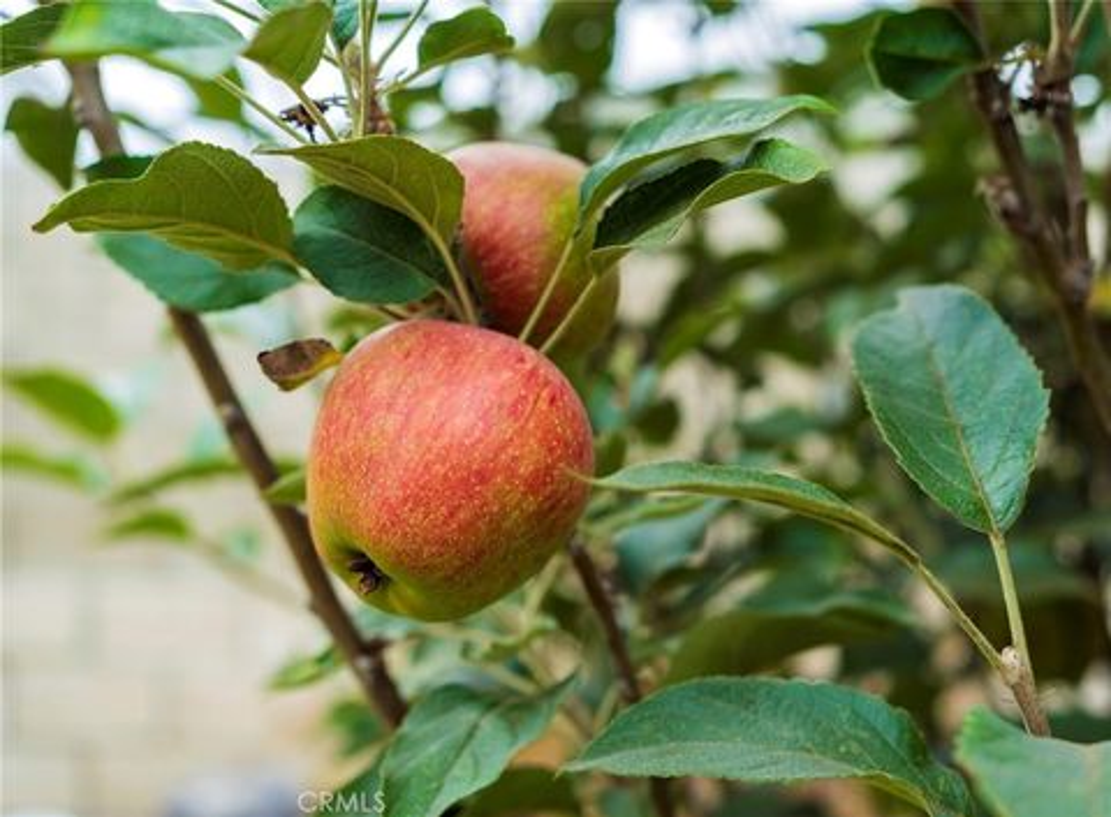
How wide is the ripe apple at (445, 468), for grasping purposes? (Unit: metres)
about 0.07 m

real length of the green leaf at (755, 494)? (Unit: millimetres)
about 77 mm

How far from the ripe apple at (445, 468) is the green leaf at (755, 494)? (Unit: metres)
about 0.08 m

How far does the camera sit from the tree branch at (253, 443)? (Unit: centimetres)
about 69 cm

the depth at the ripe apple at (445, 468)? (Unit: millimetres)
about 534 mm

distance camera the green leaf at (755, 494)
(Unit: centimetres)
about 51 cm

